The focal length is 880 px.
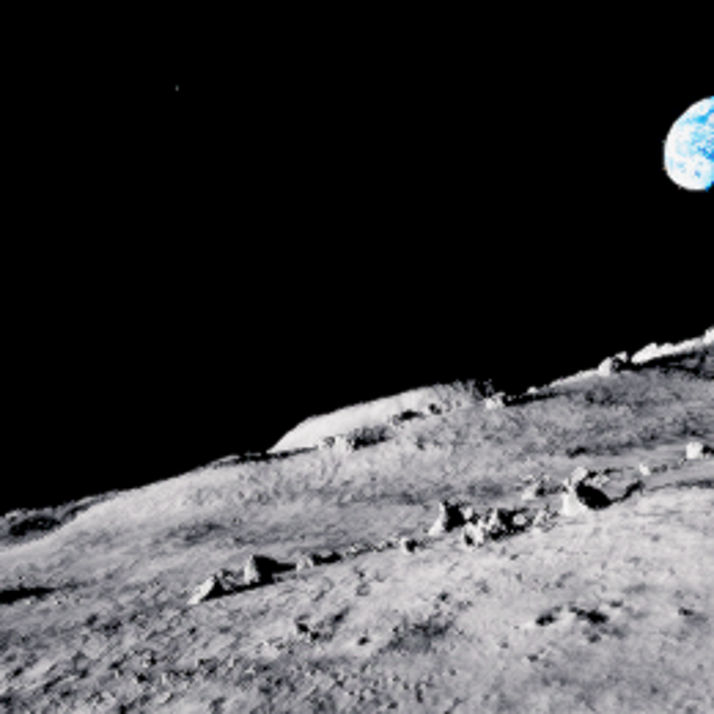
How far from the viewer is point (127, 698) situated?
20.2m

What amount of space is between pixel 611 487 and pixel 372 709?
39.3 metres

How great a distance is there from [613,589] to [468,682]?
206 inches

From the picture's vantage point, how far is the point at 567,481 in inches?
2349

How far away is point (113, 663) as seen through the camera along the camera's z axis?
89.0 ft

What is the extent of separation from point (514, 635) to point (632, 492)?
18337 millimetres

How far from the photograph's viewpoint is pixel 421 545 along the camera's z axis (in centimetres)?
4305

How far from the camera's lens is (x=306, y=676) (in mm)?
17916

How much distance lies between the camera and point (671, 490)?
31876mm

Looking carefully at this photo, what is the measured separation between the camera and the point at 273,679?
60.2 feet

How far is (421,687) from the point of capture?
15053 mm

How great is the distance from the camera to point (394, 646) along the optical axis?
1874 cm

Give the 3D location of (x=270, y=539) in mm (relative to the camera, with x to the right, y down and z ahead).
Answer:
(-7078, 15093, 68277)

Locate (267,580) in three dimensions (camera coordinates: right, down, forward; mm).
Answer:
(-4588, 11590, 42825)

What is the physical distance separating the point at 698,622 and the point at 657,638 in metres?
0.82

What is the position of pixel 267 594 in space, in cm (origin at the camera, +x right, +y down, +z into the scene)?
(-396, 1062, 3696)
